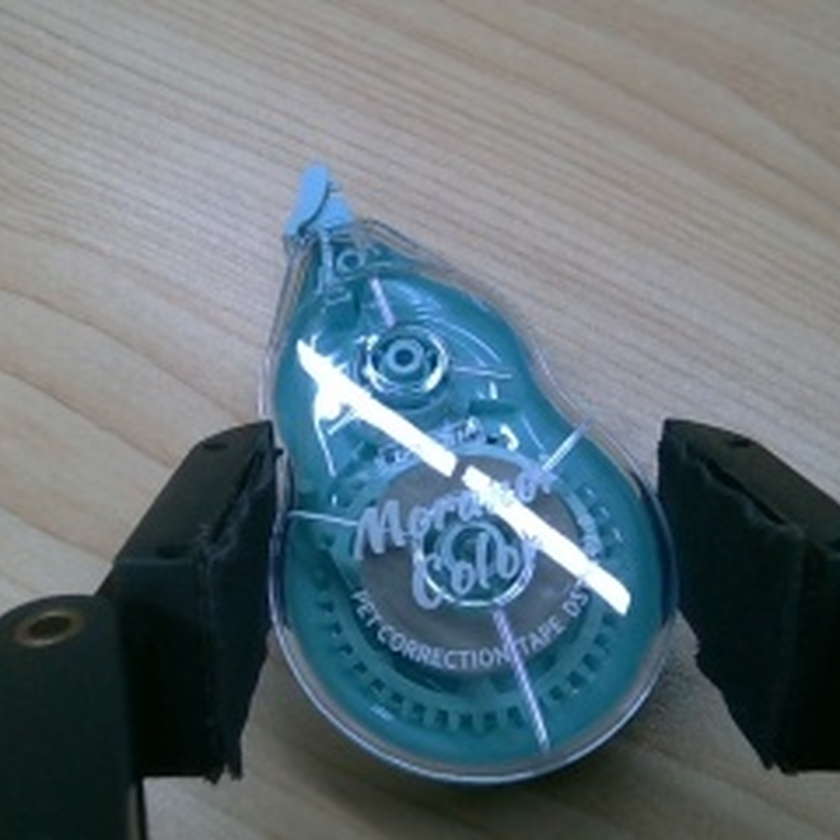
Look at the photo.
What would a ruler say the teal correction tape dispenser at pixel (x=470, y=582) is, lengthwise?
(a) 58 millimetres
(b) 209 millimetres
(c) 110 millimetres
(a)
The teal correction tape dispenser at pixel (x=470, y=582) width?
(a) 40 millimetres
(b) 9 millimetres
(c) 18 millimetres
(a)
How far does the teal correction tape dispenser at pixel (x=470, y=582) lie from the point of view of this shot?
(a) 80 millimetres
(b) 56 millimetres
(a)
